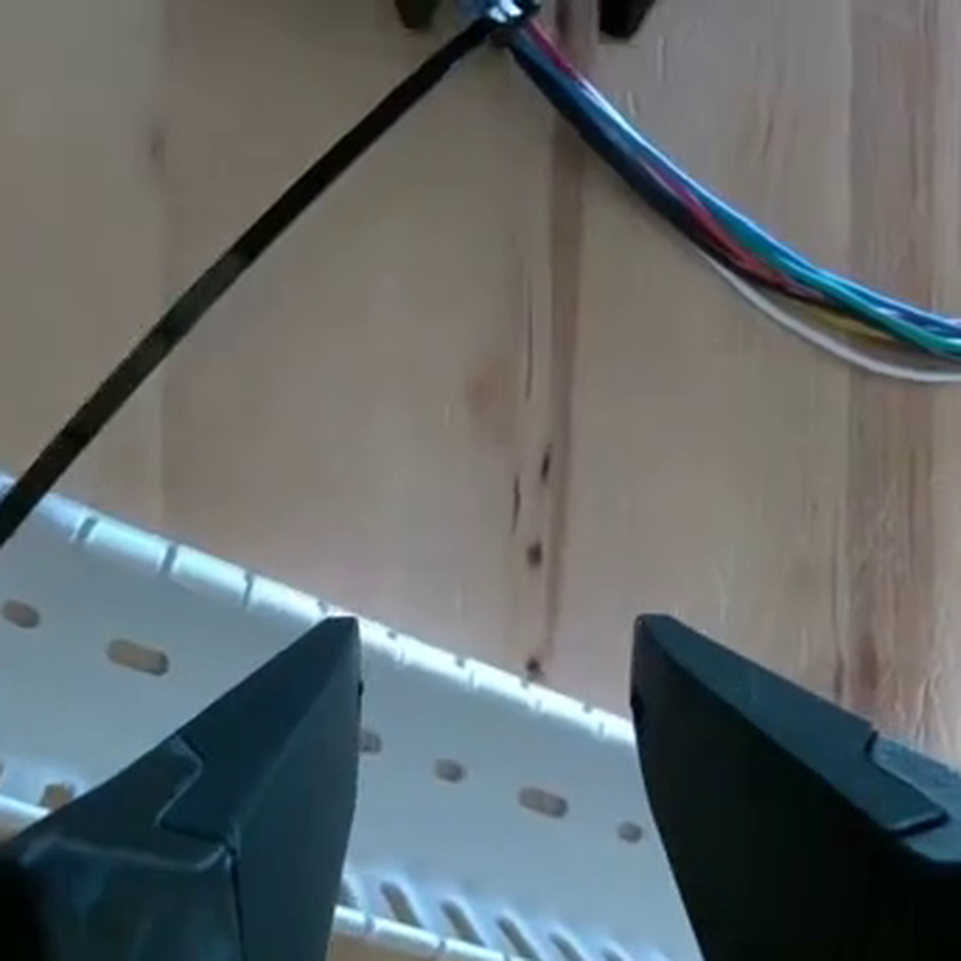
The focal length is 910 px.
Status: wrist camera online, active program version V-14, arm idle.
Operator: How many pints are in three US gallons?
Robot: 24 pints
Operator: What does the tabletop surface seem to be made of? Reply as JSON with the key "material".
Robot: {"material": "wood"}
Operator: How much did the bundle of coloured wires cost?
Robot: The photo doesn't show what the wires cost, so I can't tell.
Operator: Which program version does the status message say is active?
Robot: V-14
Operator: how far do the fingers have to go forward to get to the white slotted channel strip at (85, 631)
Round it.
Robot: 7 centimetres.
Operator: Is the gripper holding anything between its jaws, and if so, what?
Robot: No, the gripper's jaws are open with nothing held between them.
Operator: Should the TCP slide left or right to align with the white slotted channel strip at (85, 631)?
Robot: Left.
